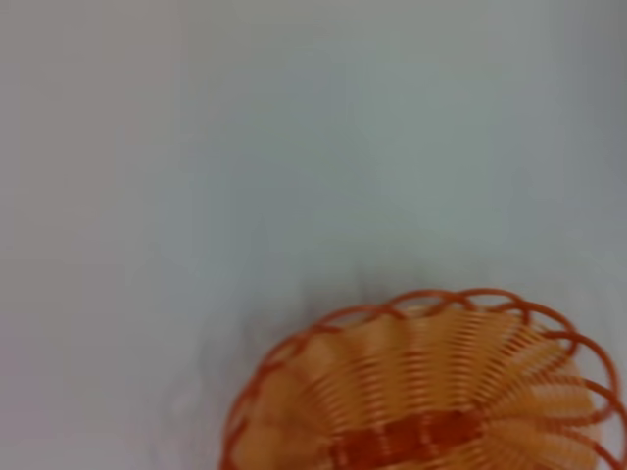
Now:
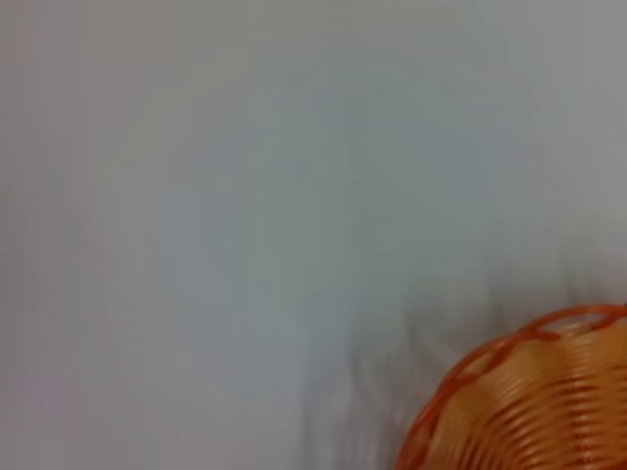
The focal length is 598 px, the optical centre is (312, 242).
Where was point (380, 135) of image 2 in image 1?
[216, 182]
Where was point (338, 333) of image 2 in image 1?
[189, 338]
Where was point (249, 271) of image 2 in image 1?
[115, 295]
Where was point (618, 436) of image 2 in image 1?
[388, 395]
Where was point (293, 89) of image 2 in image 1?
[145, 147]
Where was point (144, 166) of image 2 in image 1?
[22, 214]
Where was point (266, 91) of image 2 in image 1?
[123, 149]
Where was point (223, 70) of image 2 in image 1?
[86, 133]
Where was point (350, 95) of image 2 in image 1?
[191, 151]
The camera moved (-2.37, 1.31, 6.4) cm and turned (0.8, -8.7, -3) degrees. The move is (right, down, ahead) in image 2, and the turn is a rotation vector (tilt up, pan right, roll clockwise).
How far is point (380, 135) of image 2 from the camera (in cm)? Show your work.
In image 1: (216, 182)
Lens distortion: small
Without the rotation = (216, 182) rotated by (-0.8, 8.7, 3) degrees = (311, 189)
Shift in x = 311 - 380 = -69 px
Pixels from centre = 311 - 312 = -1 px
Depth = (focal length × move right - pixels from centre × move ahead) / shift = (598 × (-2.37) - (-1) × 6.4) / (-69) = (-1417.26 - (-6.4)) / (-69) = -1410.86 / (-69) = 20.4 cm
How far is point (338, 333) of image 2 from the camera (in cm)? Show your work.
In image 1: (189, 338)
Lens distortion: small
Without the rotation = (189, 338) rotated by (-0.8, 8.7, 3) degrees = (276, 340)
Shift in x = 276 - 338 = -62 px
Pixels from centre = 276 - 312 = -36 px
Depth = (focal length × move right - pixels from centre × move ahead) / shift = (598 × (-2.37) - (-36) × 6.4) / (-62) = (-1417.26 - (-230.4)) / (-62) = -1186.86 / (-62) = 19.1 cm
